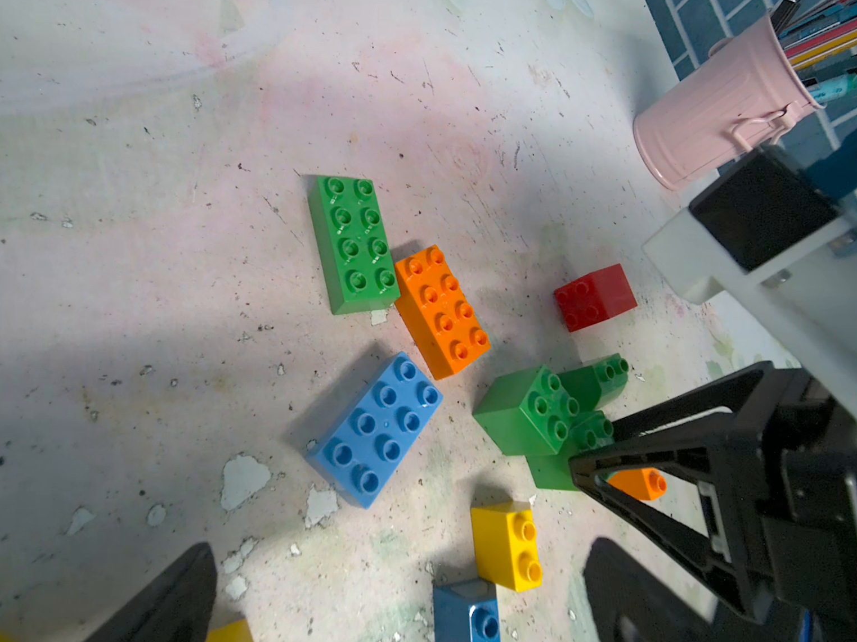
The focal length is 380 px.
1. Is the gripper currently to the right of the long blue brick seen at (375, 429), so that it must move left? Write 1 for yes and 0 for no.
1
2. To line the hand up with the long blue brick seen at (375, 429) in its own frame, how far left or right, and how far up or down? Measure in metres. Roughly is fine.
left 0.01 m; down 0.02 m
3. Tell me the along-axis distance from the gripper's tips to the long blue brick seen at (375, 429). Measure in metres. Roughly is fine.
0.07 m
